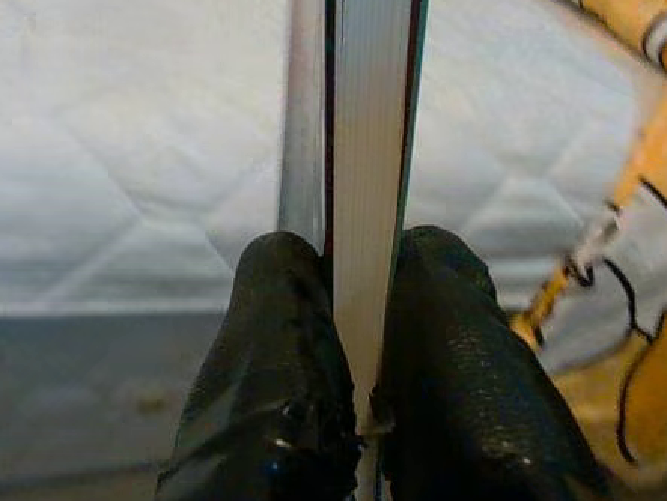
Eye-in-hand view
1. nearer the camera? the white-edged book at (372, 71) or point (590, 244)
the white-edged book at (372, 71)
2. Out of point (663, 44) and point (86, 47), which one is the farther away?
point (663, 44)
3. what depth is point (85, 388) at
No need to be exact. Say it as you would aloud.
four hundred eighty-seven millimetres
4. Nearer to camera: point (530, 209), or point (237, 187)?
point (237, 187)
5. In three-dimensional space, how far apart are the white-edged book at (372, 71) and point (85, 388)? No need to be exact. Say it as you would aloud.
four hundred eighty-five millimetres
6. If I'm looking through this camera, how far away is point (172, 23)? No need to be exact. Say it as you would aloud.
five hundred thirty-nine millimetres
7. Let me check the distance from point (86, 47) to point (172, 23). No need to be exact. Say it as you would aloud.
eighty-eight millimetres
